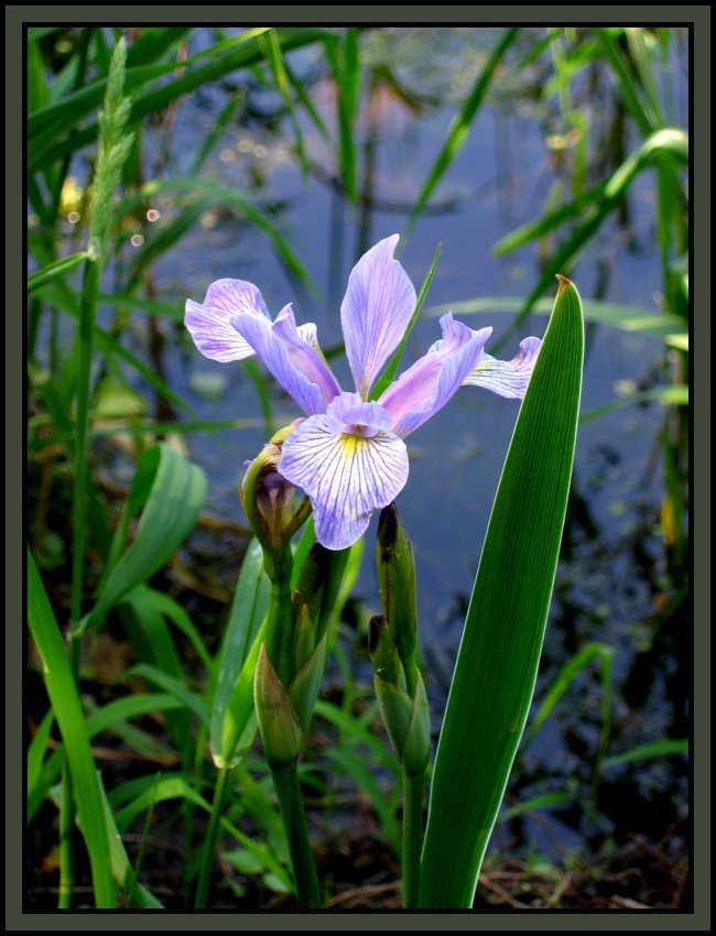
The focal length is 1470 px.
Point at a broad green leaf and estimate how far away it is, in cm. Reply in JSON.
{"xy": [503, 618], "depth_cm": 38.0}
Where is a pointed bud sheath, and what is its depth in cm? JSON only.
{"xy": [399, 699], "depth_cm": 38.5}
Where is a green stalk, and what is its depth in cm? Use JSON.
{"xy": [85, 337], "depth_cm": 44.1}
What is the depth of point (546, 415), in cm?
36.8
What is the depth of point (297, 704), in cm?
38.3
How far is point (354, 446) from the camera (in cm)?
35.7
